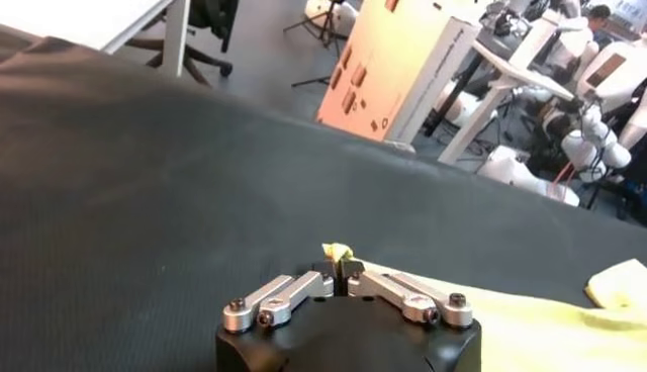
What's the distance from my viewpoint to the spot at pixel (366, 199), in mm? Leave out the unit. 318
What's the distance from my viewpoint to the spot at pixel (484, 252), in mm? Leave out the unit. 332
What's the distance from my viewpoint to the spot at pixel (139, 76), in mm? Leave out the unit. 317
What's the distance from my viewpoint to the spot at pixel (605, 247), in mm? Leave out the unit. 445
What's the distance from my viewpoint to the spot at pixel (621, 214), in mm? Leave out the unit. 2809
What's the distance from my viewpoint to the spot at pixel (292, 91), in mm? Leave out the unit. 2210
